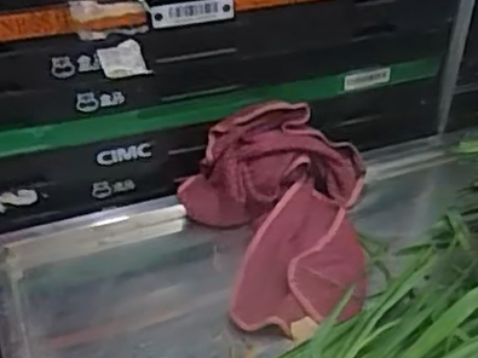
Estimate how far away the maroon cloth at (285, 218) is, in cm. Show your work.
Endpoints: (287, 102), (288, 337)
Physical size ≈ 24.5 cm
Size in pixels = √((288 - 287)² + (337 - 102)²) = 235 px
Focal length ≈ 720 px
Depth = focal length × physical size / size in pixels = 720 × 24.5 / 235 = 75.1 cm
